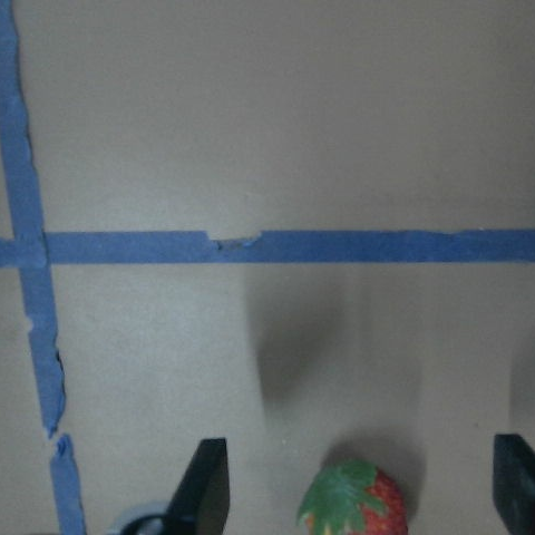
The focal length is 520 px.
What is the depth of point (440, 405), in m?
0.167
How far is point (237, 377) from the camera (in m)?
0.167
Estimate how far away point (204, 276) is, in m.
0.159
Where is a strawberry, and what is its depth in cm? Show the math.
Location: (353, 498)
Endpoints: (304, 497), (401, 497)
Span in pixels = 401 - 304 = 97 px
Physical span ≈ 3.0 cm
Distance from the camera = focal length · physical span / span in pixels = 520 · 3.0 / 97 = 16.1 cm
